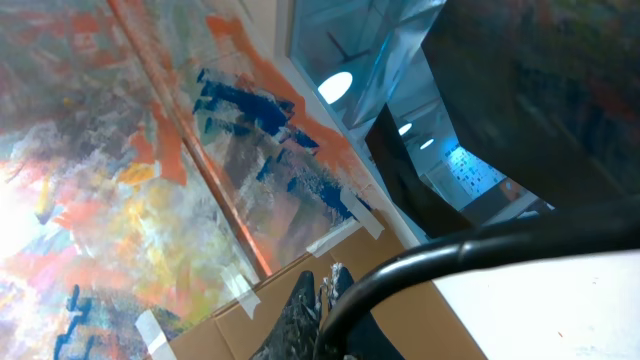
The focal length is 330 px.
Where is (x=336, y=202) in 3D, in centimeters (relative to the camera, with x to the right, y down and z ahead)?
(6.5, 8.0, 109.1)

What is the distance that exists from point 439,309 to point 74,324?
1.02m

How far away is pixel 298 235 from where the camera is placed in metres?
1.03

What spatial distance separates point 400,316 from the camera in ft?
3.15

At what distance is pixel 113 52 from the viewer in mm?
1218

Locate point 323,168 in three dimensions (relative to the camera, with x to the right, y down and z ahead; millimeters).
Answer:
(23, -35, 1138)

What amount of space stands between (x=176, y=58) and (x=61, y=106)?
1.392 ft

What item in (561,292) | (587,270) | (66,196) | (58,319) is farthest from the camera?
(66,196)

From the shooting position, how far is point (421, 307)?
981mm

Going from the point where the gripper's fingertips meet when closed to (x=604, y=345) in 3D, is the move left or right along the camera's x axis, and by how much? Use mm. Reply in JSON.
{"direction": "right", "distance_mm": 511}

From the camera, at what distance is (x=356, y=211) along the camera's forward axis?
3.558 feet

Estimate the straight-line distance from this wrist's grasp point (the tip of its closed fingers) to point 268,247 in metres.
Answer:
0.94

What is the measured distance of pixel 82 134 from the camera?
1.06m

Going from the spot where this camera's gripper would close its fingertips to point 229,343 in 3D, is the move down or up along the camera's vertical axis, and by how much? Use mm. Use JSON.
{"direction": "down", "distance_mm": 414}

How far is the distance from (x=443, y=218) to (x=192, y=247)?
738mm

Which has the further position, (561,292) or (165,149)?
(165,149)

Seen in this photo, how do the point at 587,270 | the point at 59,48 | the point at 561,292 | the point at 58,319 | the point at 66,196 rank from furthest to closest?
1. the point at 59,48
2. the point at 66,196
3. the point at 58,319
4. the point at 561,292
5. the point at 587,270

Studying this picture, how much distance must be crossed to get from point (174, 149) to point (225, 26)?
1.981 ft

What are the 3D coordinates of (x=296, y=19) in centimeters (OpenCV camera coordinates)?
(-8.3, -64.0, 129.9)

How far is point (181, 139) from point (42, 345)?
2.208 feet

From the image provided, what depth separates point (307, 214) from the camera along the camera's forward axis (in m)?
1.06

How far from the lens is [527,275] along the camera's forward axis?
66.9 cm

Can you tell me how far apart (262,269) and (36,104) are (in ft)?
3.08

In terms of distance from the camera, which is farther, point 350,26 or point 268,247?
point 350,26

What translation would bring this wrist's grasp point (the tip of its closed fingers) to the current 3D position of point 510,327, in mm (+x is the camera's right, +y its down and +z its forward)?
(474, 330, 693)

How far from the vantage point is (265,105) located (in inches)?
48.10
